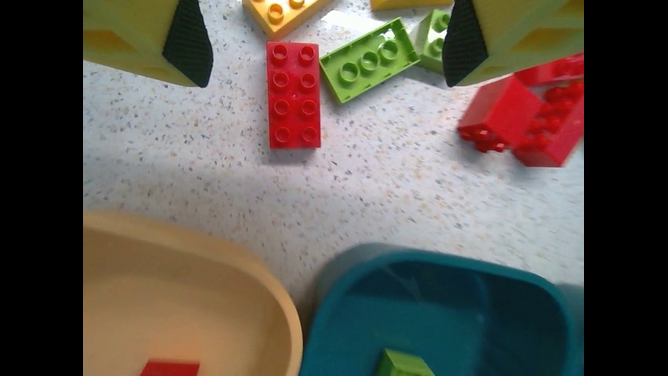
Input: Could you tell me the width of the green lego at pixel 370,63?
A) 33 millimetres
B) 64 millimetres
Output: A
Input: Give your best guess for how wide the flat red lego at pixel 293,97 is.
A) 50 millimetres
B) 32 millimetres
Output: B
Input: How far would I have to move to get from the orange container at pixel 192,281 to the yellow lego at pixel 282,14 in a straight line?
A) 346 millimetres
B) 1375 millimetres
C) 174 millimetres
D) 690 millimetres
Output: C
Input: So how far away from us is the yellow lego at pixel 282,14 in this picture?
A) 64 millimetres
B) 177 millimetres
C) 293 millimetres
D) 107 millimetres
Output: B
